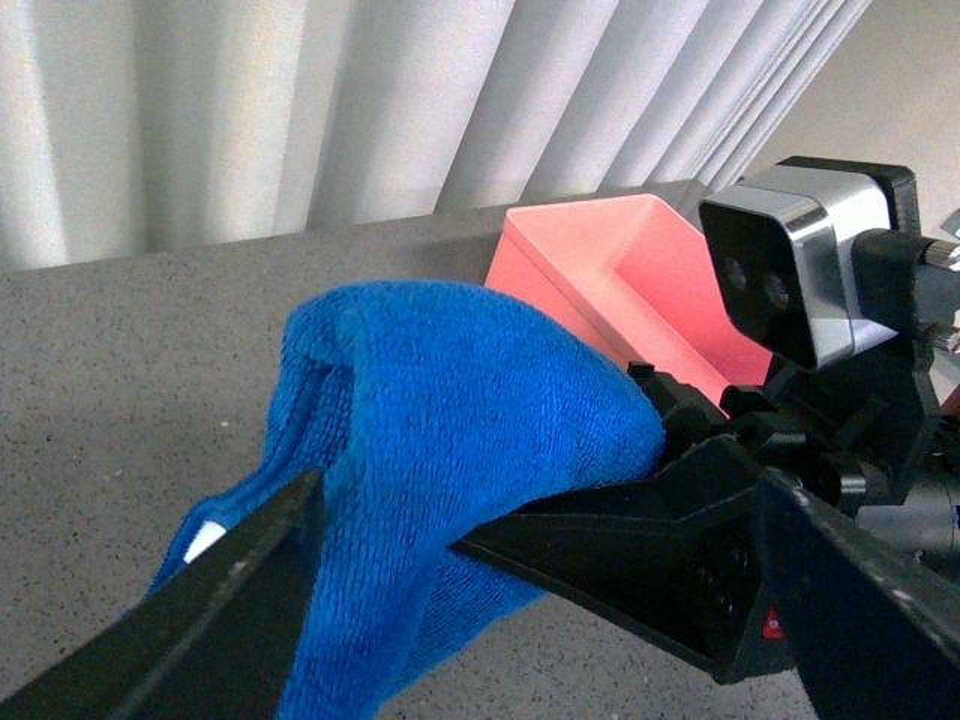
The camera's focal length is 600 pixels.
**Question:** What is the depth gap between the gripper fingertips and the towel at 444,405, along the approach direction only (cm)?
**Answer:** 3.7 cm

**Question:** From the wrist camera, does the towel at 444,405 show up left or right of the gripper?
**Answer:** left

